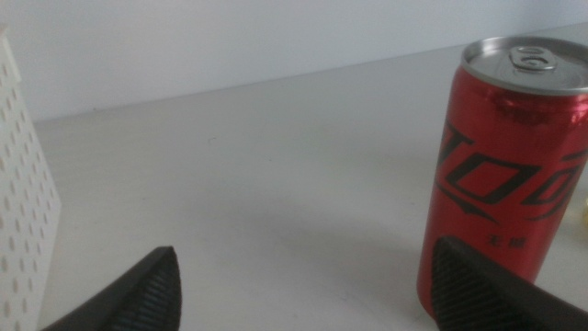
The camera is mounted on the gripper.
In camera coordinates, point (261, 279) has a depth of 27.6 cm.
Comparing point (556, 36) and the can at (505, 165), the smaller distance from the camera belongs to the can at (505, 165).
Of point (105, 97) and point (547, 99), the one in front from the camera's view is point (547, 99).
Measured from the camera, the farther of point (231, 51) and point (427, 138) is point (231, 51).
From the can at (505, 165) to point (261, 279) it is 17.2 cm.
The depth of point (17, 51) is 44.6 cm.
